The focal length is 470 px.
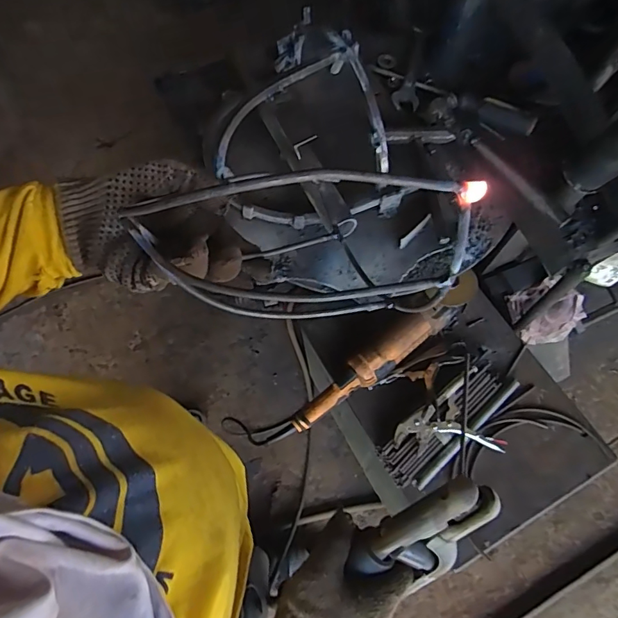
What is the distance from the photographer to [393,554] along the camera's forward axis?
395 mm

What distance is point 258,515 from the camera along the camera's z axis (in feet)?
3.920

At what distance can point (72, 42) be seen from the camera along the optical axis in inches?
82.45

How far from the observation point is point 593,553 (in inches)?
44.23

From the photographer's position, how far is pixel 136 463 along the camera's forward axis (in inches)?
11.55

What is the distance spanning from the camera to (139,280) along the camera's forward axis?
37.2cm

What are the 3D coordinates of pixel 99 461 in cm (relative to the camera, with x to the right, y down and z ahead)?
(-12.4, 9.0, 27.6)

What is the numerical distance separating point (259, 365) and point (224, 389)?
12.1 centimetres

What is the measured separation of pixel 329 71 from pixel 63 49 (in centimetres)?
202.5

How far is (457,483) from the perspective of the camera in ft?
1.179

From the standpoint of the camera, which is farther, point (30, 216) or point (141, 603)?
point (30, 216)

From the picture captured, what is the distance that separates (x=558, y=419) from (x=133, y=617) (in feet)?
2.391

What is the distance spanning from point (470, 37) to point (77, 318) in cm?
126.0

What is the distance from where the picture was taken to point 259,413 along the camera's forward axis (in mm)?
1298

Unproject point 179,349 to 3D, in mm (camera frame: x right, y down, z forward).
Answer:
(-381, 120, 1381)

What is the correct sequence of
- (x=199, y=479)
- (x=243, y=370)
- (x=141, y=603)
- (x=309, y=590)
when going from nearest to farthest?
(x=141, y=603), (x=199, y=479), (x=309, y=590), (x=243, y=370)

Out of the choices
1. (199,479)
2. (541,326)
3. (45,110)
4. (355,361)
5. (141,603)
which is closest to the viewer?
(141,603)

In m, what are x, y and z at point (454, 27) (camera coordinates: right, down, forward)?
(0.183, -0.354, 0.591)

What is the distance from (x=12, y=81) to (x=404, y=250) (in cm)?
230.1

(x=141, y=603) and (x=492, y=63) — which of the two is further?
(x=492, y=63)

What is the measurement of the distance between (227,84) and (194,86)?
1.82 inches

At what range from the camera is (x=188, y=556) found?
0.981 feet

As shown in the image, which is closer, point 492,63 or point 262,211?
point 262,211
